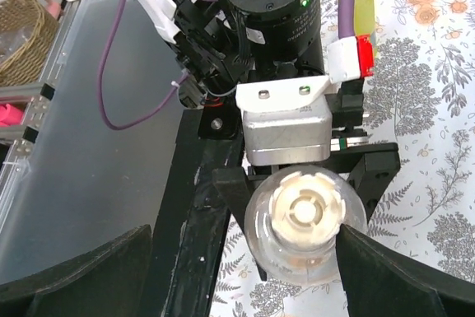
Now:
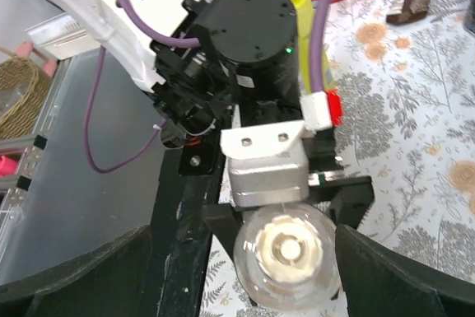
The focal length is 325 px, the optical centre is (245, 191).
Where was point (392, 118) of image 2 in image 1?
[439, 92]
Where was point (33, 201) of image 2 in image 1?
[40, 154]
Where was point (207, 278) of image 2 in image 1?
[225, 249]
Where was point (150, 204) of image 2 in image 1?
[166, 167]
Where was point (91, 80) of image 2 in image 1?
[103, 27]
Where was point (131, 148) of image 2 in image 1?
[146, 105]
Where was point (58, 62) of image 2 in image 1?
[64, 4]
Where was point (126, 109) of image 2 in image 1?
[141, 62]
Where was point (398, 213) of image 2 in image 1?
[437, 197]
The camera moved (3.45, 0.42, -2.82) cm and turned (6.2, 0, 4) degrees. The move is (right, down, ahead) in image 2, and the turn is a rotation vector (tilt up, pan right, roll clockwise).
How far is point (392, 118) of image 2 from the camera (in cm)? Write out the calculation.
In image 1: (439, 92)
Lens distortion: small
Without the rotation = (439, 92) rotated by (-6.2, 0, -4) degrees = (428, 117)
Shift in x = 428 - 392 = 36 px
Pixels from centre = 428 - 245 = 183 px
Depth = (focal length · move right - pixels from centre · move ahead) / shift = (325 · 3.45 - 183 · (-2.82)) / 36 = (1121.25 - (-516.06)) / 36 = 1637.31 / 36 = 45.5 cm
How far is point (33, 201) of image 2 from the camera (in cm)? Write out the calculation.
In image 1: (40, 154)
Lens distortion: small
Without the rotation = (40, 154) rotated by (-6.2, 0, -4) degrees = (40, 204)
Shift in x = 40 - 33 = 7 px, too small to triangulate
Depth ≈ 71.5 cm
